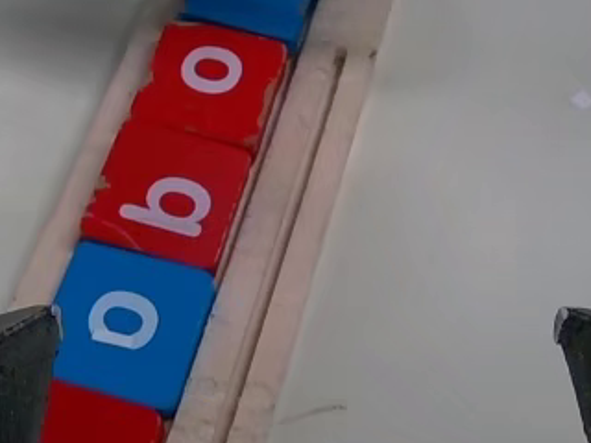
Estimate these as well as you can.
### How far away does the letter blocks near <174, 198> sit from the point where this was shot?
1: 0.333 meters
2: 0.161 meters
2: 0.161 meters

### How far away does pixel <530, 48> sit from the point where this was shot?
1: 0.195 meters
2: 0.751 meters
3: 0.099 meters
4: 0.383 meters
1: 0.195 meters

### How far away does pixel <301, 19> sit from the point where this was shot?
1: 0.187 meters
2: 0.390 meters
1: 0.187 meters

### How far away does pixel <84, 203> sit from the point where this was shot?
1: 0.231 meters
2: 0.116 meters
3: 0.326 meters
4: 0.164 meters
4: 0.164 meters

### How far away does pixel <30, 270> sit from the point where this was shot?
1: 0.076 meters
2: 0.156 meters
2: 0.156 meters

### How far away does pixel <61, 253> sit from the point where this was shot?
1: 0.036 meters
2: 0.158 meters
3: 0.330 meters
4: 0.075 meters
2: 0.158 meters

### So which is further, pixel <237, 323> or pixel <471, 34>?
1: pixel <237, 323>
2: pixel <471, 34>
2: pixel <471, 34>

